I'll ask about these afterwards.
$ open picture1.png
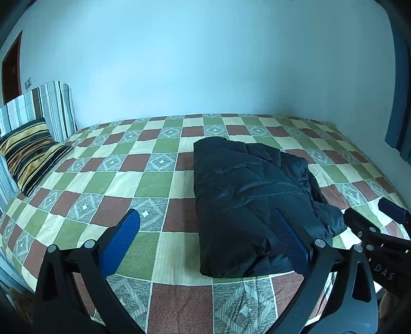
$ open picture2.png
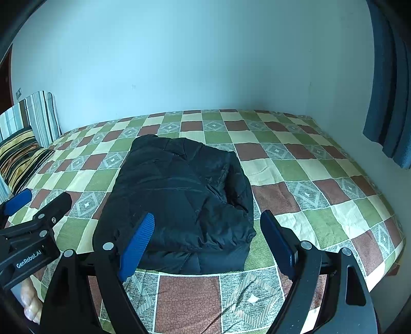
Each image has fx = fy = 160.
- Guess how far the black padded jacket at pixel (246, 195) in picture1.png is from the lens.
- 248 millimetres
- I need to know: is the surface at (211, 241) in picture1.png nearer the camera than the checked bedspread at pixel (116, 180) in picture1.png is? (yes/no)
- Yes
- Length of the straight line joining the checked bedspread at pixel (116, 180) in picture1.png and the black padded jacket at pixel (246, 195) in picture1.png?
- 388 millimetres
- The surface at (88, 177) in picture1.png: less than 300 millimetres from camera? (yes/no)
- No
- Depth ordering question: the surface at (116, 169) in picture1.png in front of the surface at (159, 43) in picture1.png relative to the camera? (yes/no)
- Yes
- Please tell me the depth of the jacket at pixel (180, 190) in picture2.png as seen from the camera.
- 249 millimetres
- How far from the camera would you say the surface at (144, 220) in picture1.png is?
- 317 millimetres
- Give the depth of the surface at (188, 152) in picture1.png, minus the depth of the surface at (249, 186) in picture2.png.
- 199 millimetres
